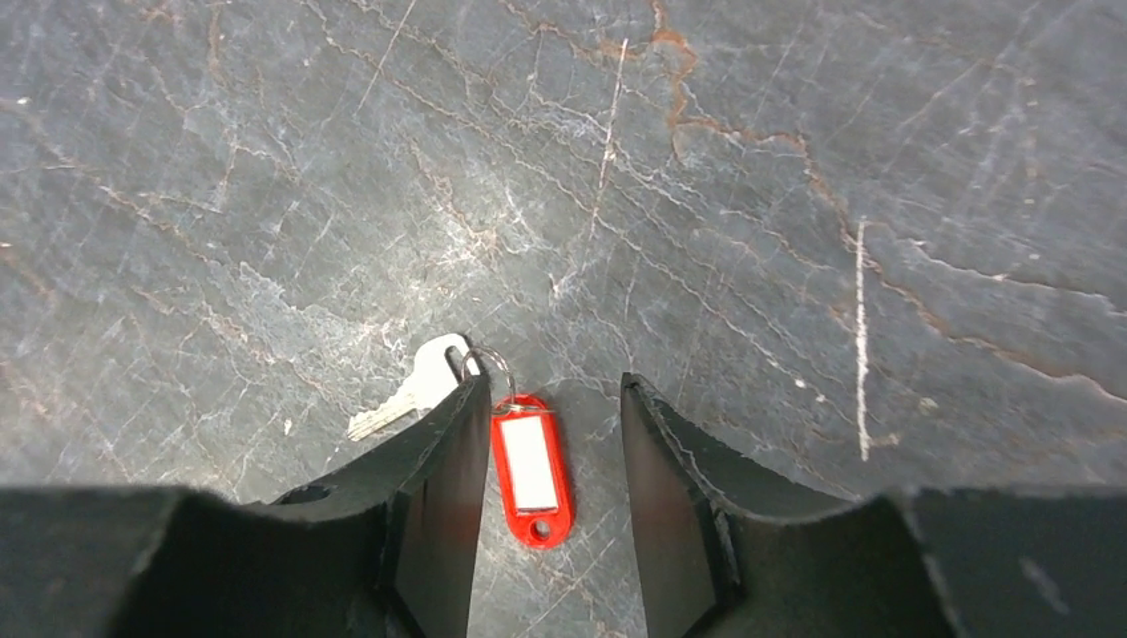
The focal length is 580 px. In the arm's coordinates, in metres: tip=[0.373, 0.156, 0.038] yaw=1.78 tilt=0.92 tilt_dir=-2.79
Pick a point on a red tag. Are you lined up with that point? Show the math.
Red tag: pixel (522, 432)
Going straight down, the gripper lands at: (574, 376)
Gap right in the image ≈ -0.016 m
Gap up in the image ≈ -0.018 m
Image right, in the arm's axes = (cos(yaw), sin(yaw)) = (cos(1.78), sin(1.78)) = (-0.208, 0.978)
Image up, in the arm's axes = (-sin(yaw), cos(yaw)) = (-0.978, -0.208)
Move = gap right * image right + gap up * image up = -0.016 * (-0.208, 0.978) + (-0.018) * (-0.978, -0.208) = (0.021, -0.012) m
New position = tip + move = (0.373, 0.156) + (0.021, -0.012) = (0.394, 0.144) m
Distance to move = sqrt(0.021^2 + (-0.012)^2) = 0.024 m
Lined up (within 0.02 m)? 0.024 >= 0.02, so no
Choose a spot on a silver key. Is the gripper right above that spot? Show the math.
Silver key: pixel (428, 386)
Going straight down, the gripper lands at: (574, 376)
Gap right in the image ≈ -0.049 m
Gap up in the image ≈ -0.004 m
Image right, in the arm's axes = (cos(yaw), sin(yaw)) = (cos(1.78), sin(1.78)) = (-0.208, 0.978)
Image up, in the arm's axes = (-sin(yaw), cos(yaw)) = (-0.978, -0.208)
Move = gap right * image right + gap up * image up = -0.049 * (-0.208, 0.978) + (-0.004) * (-0.978, -0.208) = (0.014, -0.047) m
New position = tip + move = (0.373, 0.156) + (0.014, -0.047) = (0.387, 0.109) m
Distance to move = sqrt(0.014^2 + (-0.047)^2) = 0.049 m
Lined up (within 0.02 m)? 0.049 >= 0.02, so no
